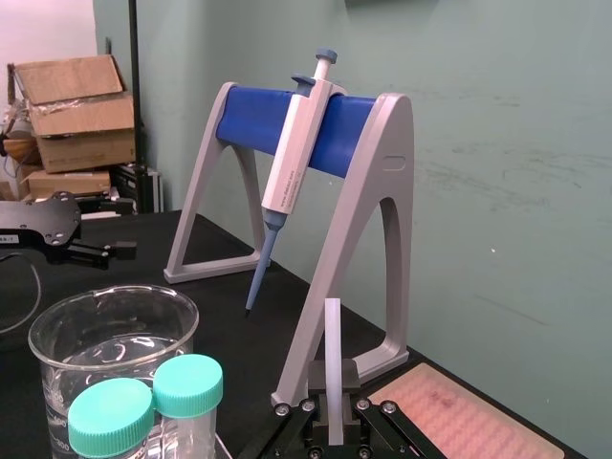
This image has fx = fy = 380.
The camera is separated from the surface at [593, 161] by 51.4 cm.
A straight line from the surface at [246, 61] to the surface at [320, 91] would be 89.4 cm long.
Of the surface at [491, 369] and the surface at [246, 61], the more remote from the camera is the surface at [246, 61].
